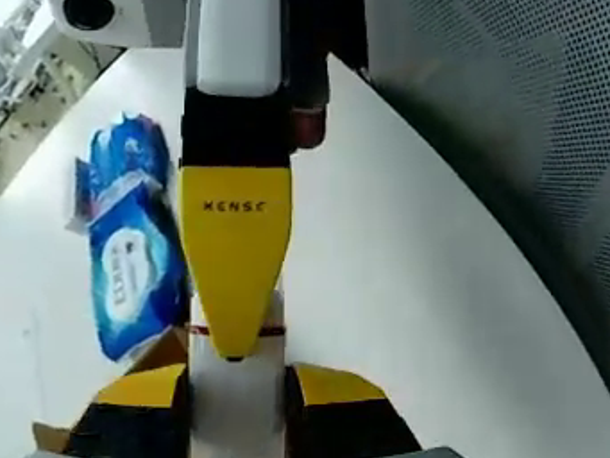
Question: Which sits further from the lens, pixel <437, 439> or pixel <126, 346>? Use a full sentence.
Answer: Between pixel <126, 346> and pixel <437, 439>, the greater distance from the camera belongs to pixel <126, 346>.

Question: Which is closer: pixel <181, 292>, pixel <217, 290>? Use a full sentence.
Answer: Of pixel <181, 292> and pixel <217, 290>, the camera is closer to pixel <217, 290>.

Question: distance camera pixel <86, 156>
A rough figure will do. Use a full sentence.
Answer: The depth of pixel <86, 156> is 22 inches.

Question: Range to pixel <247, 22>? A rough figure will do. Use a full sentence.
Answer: The distance from the camera to pixel <247, 22> is 3 inches.

